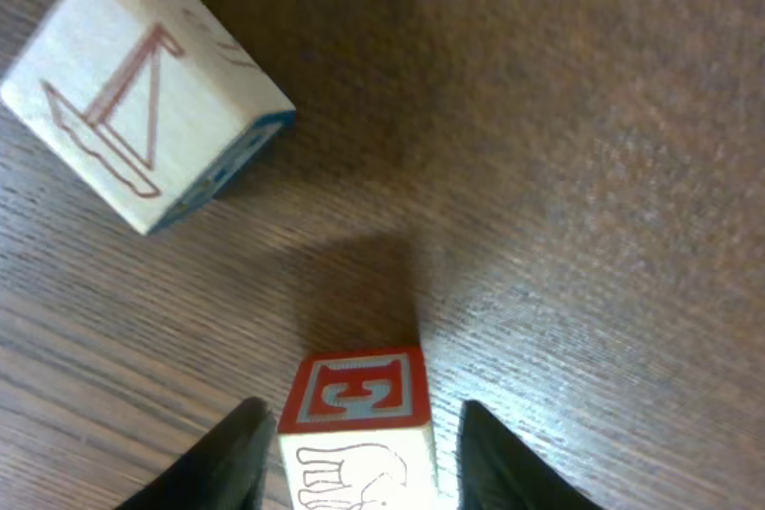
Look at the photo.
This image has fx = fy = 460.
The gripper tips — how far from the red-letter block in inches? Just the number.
0.3
